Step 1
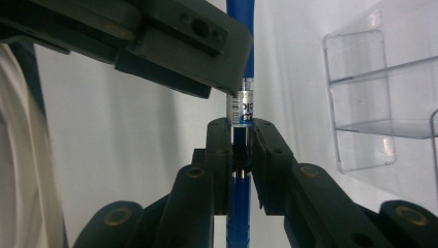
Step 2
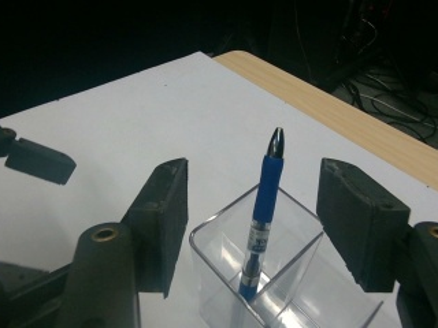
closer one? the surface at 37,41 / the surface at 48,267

the surface at 48,267

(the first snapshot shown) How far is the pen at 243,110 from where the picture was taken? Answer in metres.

0.089 meters

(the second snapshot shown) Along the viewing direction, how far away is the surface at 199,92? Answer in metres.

0.439 meters

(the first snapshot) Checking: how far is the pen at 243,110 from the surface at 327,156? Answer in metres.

0.145 meters

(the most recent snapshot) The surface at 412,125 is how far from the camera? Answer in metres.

1.414 meters

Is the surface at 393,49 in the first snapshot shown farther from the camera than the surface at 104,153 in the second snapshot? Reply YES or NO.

NO

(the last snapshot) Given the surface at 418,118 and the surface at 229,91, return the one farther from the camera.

the surface at 418,118

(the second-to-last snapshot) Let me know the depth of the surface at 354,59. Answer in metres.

0.197 meters

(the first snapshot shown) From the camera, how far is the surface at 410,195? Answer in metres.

0.207 meters

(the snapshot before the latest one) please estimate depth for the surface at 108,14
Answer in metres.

0.057 meters

